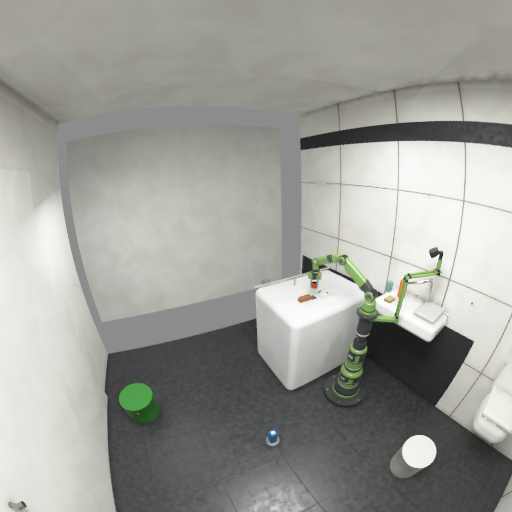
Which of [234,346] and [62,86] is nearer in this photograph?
[62,86]

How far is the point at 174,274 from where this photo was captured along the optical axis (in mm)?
3259

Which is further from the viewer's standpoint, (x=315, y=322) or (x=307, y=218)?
(x=307, y=218)

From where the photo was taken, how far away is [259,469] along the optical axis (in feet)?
3.785

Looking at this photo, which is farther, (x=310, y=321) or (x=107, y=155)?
(x=107, y=155)

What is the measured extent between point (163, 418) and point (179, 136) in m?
3.296

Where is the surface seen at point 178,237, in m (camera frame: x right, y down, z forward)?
(-1.108, -0.264, 3.135)

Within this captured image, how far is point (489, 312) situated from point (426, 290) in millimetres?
598

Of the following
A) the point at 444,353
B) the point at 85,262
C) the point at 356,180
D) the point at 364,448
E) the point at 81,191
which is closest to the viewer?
the point at 364,448

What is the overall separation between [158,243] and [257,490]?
3.055 m

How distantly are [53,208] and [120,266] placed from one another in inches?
59.76

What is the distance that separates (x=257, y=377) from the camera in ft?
6.865

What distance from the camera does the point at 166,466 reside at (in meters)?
1.115

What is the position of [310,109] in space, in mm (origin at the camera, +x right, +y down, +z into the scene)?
(635, -1708, 2238)

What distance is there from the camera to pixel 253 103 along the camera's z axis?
2058 millimetres

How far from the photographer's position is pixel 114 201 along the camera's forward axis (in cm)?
258.6

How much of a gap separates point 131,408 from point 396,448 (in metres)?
2.185

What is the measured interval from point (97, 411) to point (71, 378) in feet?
1.514

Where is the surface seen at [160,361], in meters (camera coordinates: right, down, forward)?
(-1.094, 1.209, 2.273)

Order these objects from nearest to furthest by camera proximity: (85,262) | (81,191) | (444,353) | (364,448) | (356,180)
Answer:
(364,448)
(444,353)
(356,180)
(81,191)
(85,262)

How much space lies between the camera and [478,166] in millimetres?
926

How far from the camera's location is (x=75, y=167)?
2191 mm

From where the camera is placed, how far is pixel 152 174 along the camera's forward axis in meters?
2.718
